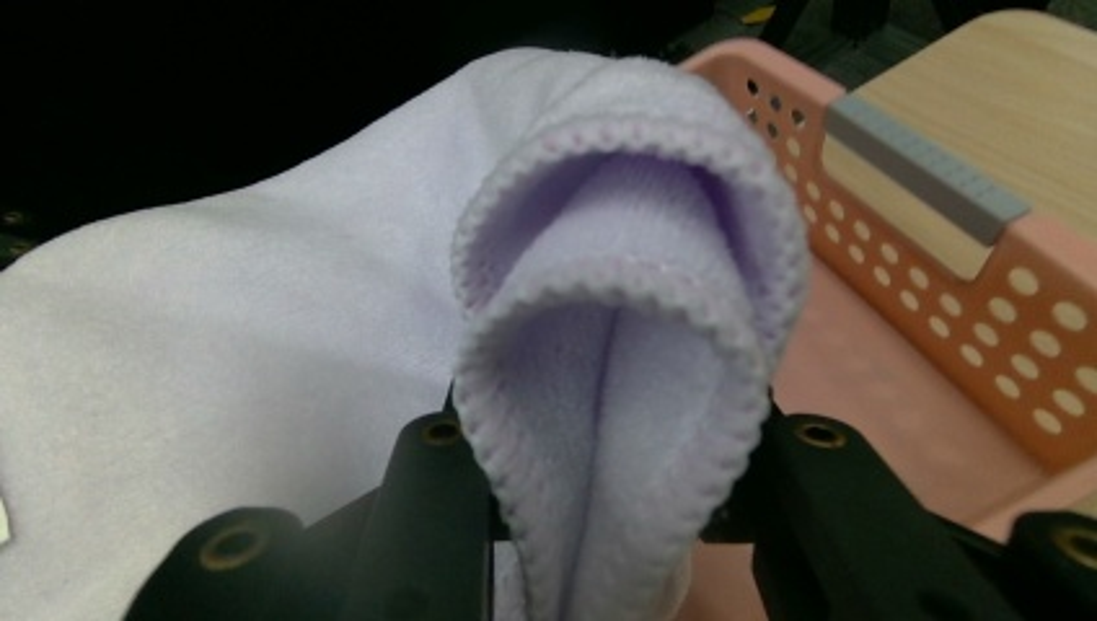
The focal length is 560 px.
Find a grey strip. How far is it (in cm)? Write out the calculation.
Position in the image: (919, 169)
Edges: (831, 104), (1005, 224)
Size in the image = √((1005 − 831)² + (224 − 104)²) = 211 px
True size ≈ 7.6 cm
Distance from the camera = focal length × true size / size in the image = 560 × 7.6 / 211 = 20.2 cm
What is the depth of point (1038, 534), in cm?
6.0
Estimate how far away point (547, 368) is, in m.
0.080
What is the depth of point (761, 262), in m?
0.064
